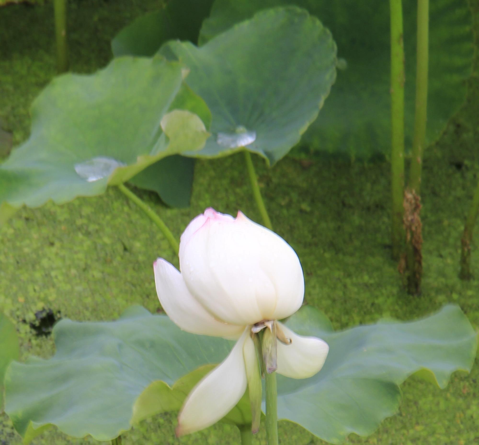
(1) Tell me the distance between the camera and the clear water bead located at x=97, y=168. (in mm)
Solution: 812
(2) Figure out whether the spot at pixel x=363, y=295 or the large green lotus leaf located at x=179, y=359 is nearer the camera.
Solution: large green lotus leaf located at x=179, y=359
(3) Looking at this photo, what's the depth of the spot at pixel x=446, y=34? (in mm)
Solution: 1015
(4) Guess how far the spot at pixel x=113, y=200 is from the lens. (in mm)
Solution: 1036
